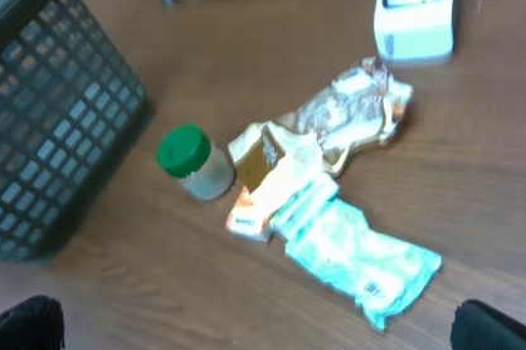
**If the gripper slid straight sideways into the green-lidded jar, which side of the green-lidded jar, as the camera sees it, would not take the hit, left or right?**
left

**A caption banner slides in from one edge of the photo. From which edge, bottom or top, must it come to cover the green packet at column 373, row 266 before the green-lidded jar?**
bottom

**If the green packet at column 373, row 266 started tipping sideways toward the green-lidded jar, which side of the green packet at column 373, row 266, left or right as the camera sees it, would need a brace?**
left

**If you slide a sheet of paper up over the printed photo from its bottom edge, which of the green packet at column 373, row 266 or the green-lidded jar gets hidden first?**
the green packet

